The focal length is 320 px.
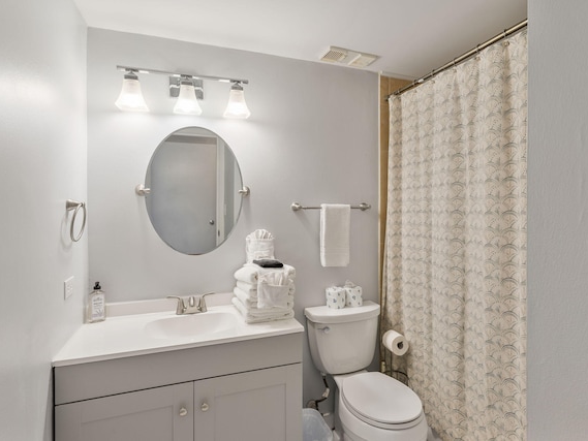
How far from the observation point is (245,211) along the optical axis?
1931 millimetres

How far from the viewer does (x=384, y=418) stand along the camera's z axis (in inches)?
59.2

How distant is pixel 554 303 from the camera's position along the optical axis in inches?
19.0

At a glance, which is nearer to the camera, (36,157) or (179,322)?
(36,157)

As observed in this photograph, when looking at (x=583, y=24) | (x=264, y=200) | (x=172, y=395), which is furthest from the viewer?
(x=264, y=200)

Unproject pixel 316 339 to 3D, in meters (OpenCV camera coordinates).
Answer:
(0.14, 0.71, 1.94)

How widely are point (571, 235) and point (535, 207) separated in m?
0.07

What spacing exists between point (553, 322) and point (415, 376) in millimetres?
1688

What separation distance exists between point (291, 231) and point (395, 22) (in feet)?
4.13

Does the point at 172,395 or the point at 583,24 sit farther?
the point at 172,395

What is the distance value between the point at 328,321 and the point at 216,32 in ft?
5.59

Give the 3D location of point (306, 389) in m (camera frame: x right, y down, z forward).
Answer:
(0.08, 1.07, 2.03)

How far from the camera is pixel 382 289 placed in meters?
2.20

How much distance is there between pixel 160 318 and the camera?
1690 mm

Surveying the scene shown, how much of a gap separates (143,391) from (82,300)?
0.58 metres

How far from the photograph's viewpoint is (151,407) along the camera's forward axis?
136 cm

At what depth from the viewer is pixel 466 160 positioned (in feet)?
5.15

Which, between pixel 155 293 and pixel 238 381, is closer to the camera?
pixel 238 381

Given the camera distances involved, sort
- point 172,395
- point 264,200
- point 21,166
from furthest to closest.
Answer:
point 264,200 > point 172,395 > point 21,166

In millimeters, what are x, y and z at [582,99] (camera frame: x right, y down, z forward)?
(410, -172, 445)

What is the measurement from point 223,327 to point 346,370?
80cm

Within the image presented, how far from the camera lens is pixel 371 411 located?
1.58 m

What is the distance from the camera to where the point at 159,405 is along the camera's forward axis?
1365 millimetres
